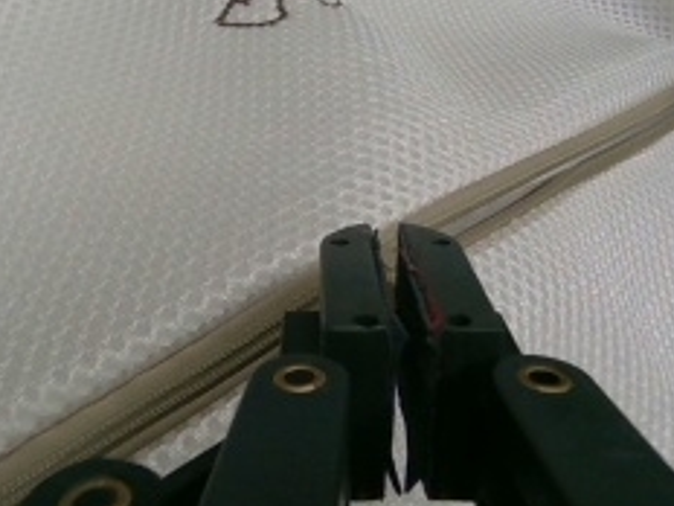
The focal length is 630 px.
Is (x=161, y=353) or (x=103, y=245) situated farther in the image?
(x=103, y=245)

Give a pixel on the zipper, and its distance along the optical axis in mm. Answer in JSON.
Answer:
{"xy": [582, 149], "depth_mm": 206}

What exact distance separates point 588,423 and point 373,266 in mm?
40

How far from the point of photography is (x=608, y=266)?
0.19 m

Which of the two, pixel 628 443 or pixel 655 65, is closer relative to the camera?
pixel 628 443

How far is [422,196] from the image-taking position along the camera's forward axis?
0.511 feet

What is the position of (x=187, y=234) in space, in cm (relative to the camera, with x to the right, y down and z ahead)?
(-3.1, -0.4, 12.9)

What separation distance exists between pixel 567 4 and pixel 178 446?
0.25 metres

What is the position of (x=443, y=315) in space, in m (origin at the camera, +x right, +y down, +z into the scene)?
(0.013, 0.008, 0.080)

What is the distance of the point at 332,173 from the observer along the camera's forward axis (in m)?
0.15

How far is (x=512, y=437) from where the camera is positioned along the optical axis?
65 mm

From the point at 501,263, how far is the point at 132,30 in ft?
0.41

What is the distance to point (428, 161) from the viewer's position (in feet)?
0.54

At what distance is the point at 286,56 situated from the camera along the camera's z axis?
18.4 centimetres

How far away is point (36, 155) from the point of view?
0.14 meters

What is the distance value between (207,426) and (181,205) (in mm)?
53

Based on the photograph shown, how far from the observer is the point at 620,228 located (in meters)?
0.20

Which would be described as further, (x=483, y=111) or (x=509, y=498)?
(x=483, y=111)
